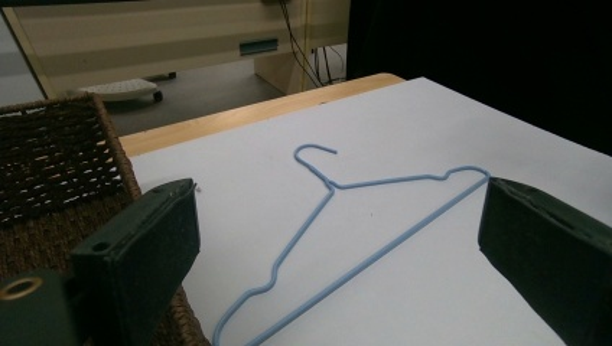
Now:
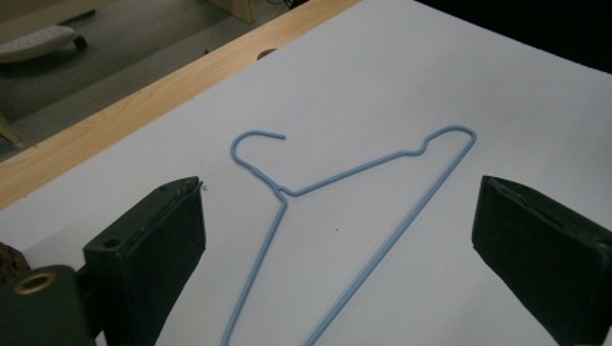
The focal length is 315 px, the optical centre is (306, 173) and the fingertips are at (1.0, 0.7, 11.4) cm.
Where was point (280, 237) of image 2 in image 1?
[326, 211]
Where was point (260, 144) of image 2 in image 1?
[317, 153]
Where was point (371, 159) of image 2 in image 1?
[403, 176]
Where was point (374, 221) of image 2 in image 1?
[401, 215]
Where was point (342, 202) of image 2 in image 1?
[378, 199]
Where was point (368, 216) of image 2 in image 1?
[397, 211]
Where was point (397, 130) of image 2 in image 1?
[425, 162]
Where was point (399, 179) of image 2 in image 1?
[424, 192]
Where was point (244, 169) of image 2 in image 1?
[303, 166]
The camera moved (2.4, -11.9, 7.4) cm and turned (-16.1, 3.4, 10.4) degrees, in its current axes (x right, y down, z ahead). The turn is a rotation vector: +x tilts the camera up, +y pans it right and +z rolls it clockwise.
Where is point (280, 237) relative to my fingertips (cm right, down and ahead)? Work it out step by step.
Same point in image 1: (326, 211)
Lens distortion: small
Corrected for the turn = (326, 211) rotated by (16.1, -3.4, -10.4) degrees = (306, 120)
Shift in y = 120 - 237 = -117 px
Pixels from centre = 120 - 173 = -53 px
Depth = (focal length * move down - pixels from centre * move ahead) / shift = (315 * (-11.9) - (-53) * 7.4) / (-117) = (-3748.5 - (-392.2)) / (-117) = -3356.3 / (-117) = 28.7 cm
Right of the camera = (x - centre x) * depth / focal length = (280 - 306) * 28.7 / 315 = -2.4 cm
Down from the camera = (y - centre y) * depth / focal length = (237 - 173) * 28.7 / 315 = 5.8 cm
Offset = (right, down, depth) - fingertips = (-2.4, 5.8, 28.7) - (1.0, 0.7, 11.4) = (-3.4, 5.1, 17.3) cm
Between the fingers? no
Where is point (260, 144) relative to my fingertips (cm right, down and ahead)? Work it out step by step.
Same point in image 1: (317, 153)
Lens distortion: small
Corrected for the turn = (317, 153) rotated by (16.1, -3.4, -10.4) degrees = (286, 60)
Shift in y = 60 - 144 = -84 px
Pixels from centre = 60 - 173 = -113 px
Depth = (focal length * move down - pixels from centre * move ahead) / shift = (315 * (-11.9) - (-113) * 7.4) / (-84) = (-3748.5 - (-836.2)) / (-84) = -2912.3 / (-84) = 34.7 cm
Right of the camera = (x - centre x) * depth / focal length = (260 - 306) * 34.7 / 315 = -5.1 cm
Down from the camera = (y - centre y) * depth / focal length = (144 - 173) * 34.7 / 315 = -3.2 cm
Offset = (right, down, depth) - fingertips = (-5.1, -3.2, 34.7) - (1.0, 0.7, 11.4) = (-6.1, -3.9, 23.3) cm
Between the fingers? no
